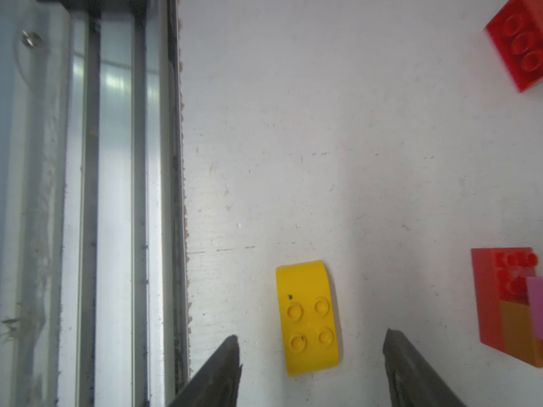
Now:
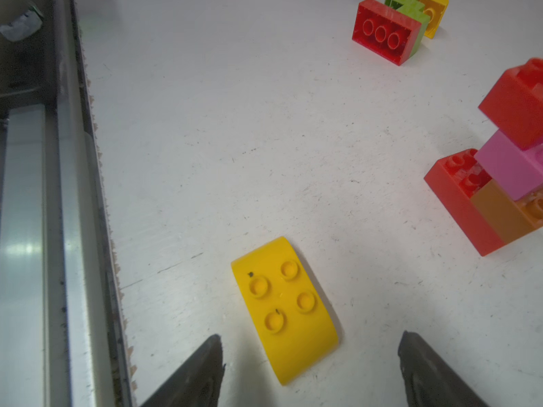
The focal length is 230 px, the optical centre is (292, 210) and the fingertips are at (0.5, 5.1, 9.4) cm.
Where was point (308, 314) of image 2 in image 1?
[324, 347]
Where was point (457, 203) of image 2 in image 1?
[487, 293]
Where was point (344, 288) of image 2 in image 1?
[356, 322]
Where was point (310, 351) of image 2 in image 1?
[315, 367]
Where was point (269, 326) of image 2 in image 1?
[293, 345]
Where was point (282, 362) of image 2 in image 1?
[294, 368]
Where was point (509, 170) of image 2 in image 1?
out of view
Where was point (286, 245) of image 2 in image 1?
[323, 273]
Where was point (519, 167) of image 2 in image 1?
out of view
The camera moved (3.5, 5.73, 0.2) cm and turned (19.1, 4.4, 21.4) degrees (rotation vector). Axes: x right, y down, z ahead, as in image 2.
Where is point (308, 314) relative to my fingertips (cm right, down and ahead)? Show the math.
In image 1: (324, 347)
Lens distortion: small
With the camera's turn undone = (324, 347) rotated by (-19.1, -4.4, -21.4) degrees = (391, 448)
Parallax in y = 448 - 314 = 134 px
Pixels from centre = 448 - 210 = 238 px
Depth = (focal length * move down - pixels from centre * move ahead) / parallax = (230 * 5.73 - 238 * 0.2) / 134 = (1317.9 - 47.6) / 134 = 1270.3 / 134 = 9.5 cm
Right of the camera ≈ 0.7 cm
Down from the camera ≈ 4.0 cm
Offset = (right, down, depth) - fingertips = (0.7, 4.0, 9.5) - (0.5, 5.1, 9.4) = (0.2, -1.1, 0.1) cm
Between the fingers? maybe
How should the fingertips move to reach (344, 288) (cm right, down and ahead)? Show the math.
In image 1: (356, 322)
Lens distortion: small
With the camera's turn undone = (356, 322) rotated by (-19.1, -4.4, -21.4) degrees = (410, 394)
Parallax in y = 394 - 288 = 106 px
Pixels from centre = 394 - 210 = 184 px
Depth = (focal length * move down - pixels from centre * move ahead) / parallax = (230 * 5.73 - 184 * 0.2) / 106 = (1317.9 - 36.8) / 106 = 1281.1 / 106 = 12.1 cm
Right of the camera ≈ 2.8 cm
Down from the camera ≈ 3.8 cm
Offset = (right, down, depth) - fingertips = (2.8, 3.8, 12.1) - (0.5, 5.1, 9.4) = (2.3, -1.3, 2.7) cm
Between the fingers? no
